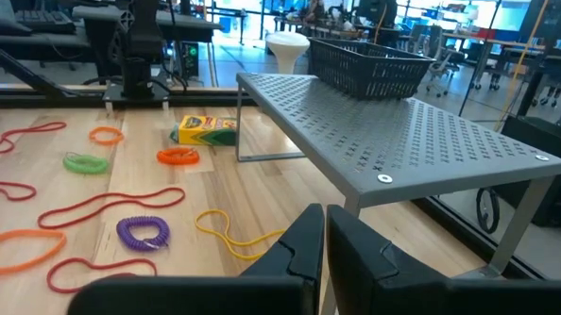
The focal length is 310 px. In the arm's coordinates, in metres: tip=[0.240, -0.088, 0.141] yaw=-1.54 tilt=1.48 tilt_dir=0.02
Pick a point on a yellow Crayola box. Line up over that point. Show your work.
Yellow Crayola box: at (202, 129)
Spot straight below the gripper: below the picture
Gap right in the picture ≈ -0.162 m
Gap up in the picture ≈ 0.400 m
Picture right, in the arm's axes = (cos(yaw), sin(yaw)) = (cos(-1.54), sin(-1.54)) = (0.031, -1.000)
Picture up, in the arm's axes = (-sin(yaw), cos(yaw)) = (1.000, 0.031)
Move = gap right * picture right + gap up * picture up = -0.162 * (0.031, -1.000) + 0.400 * (1.000, 0.031) = (0.395, 0.174) m
New position = tip + move = (0.240, -0.088) + (0.395, 0.174) = (0.635, 0.086) m
Length of the move = sqrt(0.395^2 + 0.174^2) = 0.432 m
Lined up already (within 0.02 m)? 0.432 >= 0.02, so no
